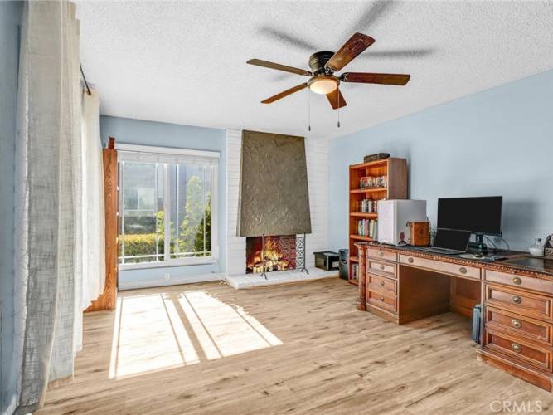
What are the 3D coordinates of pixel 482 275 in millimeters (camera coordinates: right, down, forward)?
(1651, 550, 2484)

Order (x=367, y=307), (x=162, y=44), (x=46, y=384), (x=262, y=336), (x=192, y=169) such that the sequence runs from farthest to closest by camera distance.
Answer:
(x=192, y=169), (x=367, y=307), (x=262, y=336), (x=162, y=44), (x=46, y=384)

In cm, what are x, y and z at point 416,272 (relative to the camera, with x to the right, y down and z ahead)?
(151, 70, 334)

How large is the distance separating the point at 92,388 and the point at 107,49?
2.51 metres

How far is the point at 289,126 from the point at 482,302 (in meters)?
3.45

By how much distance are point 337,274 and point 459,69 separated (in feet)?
11.5

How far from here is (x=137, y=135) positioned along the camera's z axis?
180 inches

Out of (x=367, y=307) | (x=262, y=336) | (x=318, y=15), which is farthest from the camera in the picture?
(x=367, y=307)

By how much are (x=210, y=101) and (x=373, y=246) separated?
2555 mm

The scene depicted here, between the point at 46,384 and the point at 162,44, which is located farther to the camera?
the point at 162,44

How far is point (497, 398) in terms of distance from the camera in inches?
78.3

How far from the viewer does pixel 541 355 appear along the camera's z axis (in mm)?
2137

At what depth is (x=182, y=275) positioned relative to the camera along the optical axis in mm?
4885

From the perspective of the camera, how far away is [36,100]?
1.36 metres

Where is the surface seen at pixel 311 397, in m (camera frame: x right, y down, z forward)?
(0.22, 1.22, 1.99)

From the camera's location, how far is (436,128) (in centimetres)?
384

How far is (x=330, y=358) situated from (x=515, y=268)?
153 cm

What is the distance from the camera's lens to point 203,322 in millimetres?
3298

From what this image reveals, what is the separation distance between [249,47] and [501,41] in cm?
192

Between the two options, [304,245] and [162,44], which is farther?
[304,245]

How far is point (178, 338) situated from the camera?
9.54 ft

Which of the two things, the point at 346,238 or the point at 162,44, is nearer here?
the point at 162,44

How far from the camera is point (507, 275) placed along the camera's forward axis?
91.0 inches
